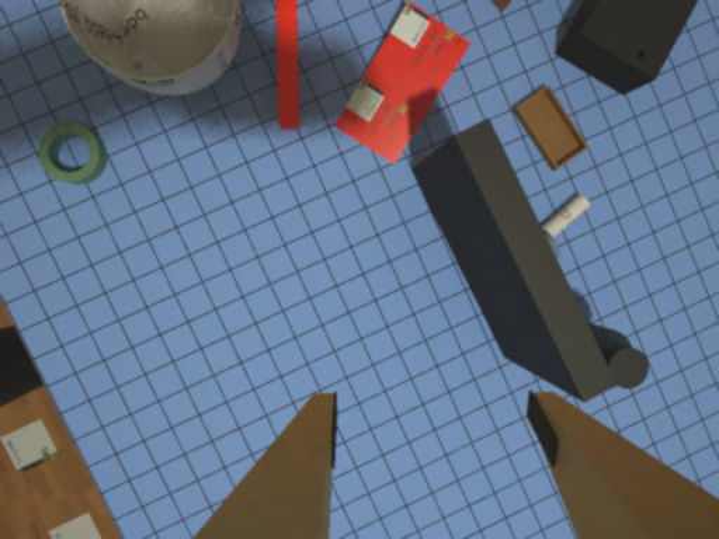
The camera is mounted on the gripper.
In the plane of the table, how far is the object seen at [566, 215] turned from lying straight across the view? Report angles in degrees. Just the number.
41

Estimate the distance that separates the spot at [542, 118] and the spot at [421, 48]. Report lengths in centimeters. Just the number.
12.6

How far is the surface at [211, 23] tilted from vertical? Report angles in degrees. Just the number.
90

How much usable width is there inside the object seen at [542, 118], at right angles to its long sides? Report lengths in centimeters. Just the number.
3.0

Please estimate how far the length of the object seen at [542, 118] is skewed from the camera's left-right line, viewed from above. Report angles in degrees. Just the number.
55

